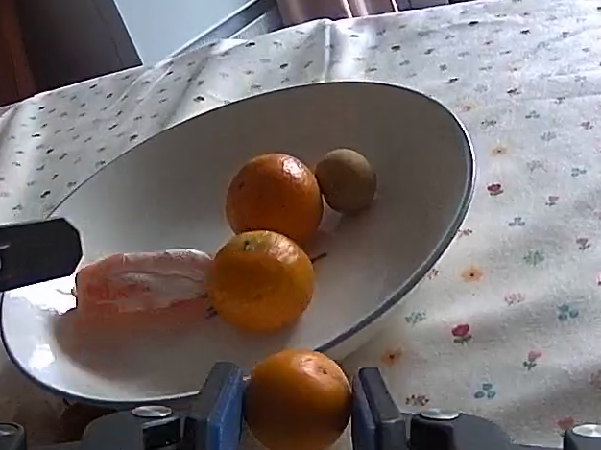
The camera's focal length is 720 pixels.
If you set aside whichever of the small round orange mandarin located at (298, 403) and the peeled pink citrus segment is farther from the camera, is the peeled pink citrus segment what remains? -> no
If the hand sits mid-frame, which side of it, right or left, has more room to spare because of the peeled pink citrus segment? -> right
Would the part of the wide white ceramic bowl located at (435, 125) be in the half of this photo touching the neighbouring image if the neighbour went on the right? -> yes
If this image were a map with north pointing up, which of the peeled pink citrus segment or the brown kiwi would lie further north? -> the brown kiwi
If the robot must leave behind whichever item appears nearer the bottom of the photo, which of the peeled pink citrus segment or the brown kiwi does it take? -> the brown kiwi
Suppose the image is mirrored so that its top and bottom trade places. Is the wide white ceramic bowl located at (435, 125) then on the right or left side? -> right
